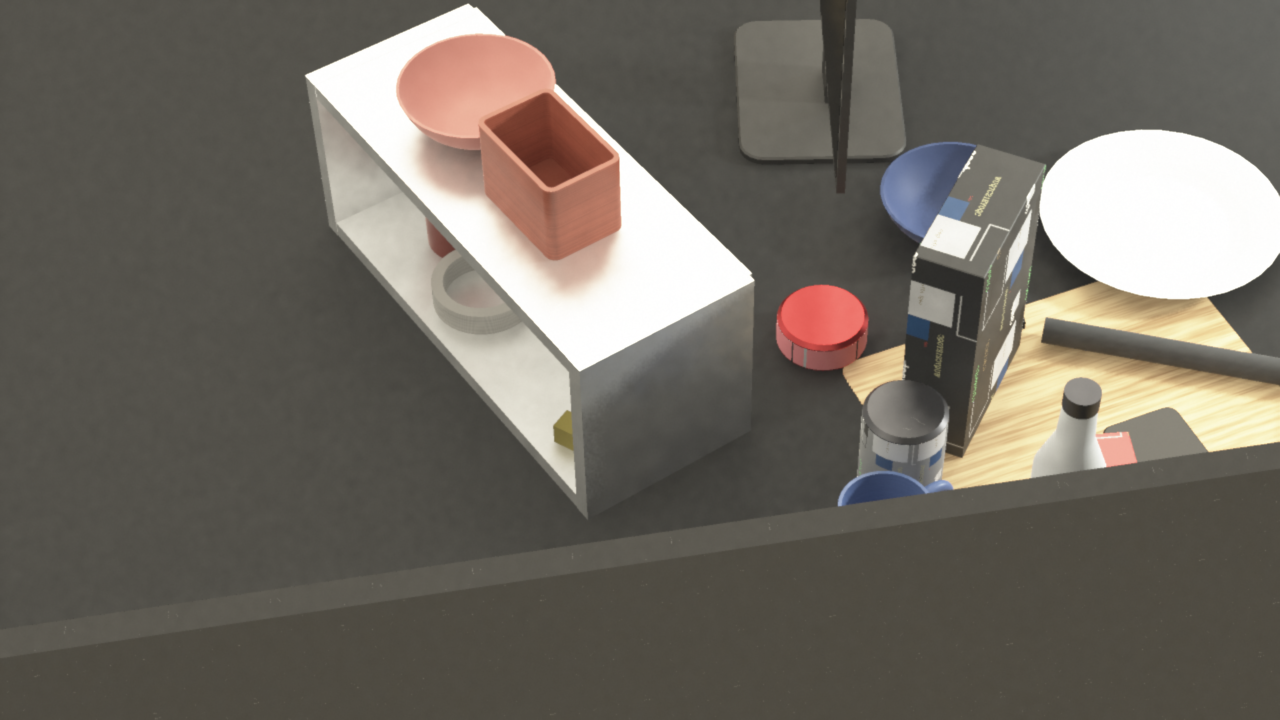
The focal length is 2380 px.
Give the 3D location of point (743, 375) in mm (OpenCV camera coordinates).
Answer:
(92, 14, 2102)

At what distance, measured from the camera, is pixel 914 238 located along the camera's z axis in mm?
2285

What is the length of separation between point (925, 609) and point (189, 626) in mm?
438

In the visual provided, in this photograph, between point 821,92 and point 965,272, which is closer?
point 965,272

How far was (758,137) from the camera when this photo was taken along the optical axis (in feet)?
7.938

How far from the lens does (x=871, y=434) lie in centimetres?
202.4

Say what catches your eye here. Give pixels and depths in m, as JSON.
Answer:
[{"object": "monitor", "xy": [799, 96], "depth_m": 2.461}, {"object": "bin", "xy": [555, 160], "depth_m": 2.124}]

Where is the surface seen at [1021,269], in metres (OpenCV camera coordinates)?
(0.339, -0.080, 2.110)

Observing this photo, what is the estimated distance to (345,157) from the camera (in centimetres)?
228.7

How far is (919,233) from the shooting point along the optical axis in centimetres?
232.8

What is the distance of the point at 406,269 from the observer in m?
2.290

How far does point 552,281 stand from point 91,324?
513 millimetres

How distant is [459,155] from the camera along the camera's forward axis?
7.009 feet

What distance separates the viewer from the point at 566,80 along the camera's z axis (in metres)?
2.501

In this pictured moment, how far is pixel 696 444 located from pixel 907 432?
0.688 ft

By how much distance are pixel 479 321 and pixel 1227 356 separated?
0.691 m

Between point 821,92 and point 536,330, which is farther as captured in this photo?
point 821,92

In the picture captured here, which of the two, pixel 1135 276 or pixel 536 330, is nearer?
pixel 536 330
